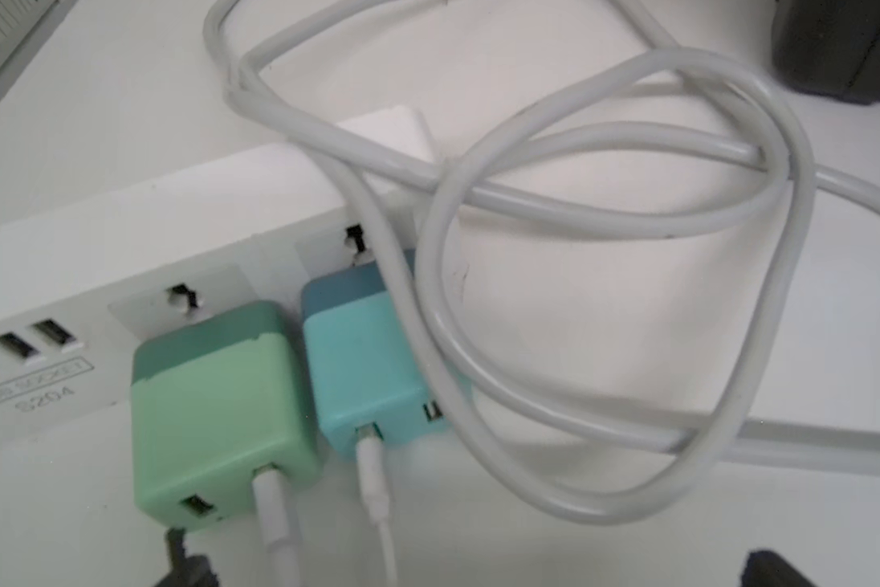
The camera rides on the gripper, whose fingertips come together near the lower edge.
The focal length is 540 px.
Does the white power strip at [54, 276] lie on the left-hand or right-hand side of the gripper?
Left
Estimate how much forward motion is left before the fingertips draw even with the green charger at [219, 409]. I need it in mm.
Approximately 50 mm
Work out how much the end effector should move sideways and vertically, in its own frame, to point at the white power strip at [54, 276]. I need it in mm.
Left: 114 mm / up: 24 mm
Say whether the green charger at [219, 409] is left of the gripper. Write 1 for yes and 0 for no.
1
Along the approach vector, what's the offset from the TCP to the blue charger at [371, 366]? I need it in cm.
Approximately 6 cm
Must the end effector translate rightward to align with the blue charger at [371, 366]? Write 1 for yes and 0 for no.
0
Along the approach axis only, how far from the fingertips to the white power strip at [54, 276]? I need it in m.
Approximately 0.07 m
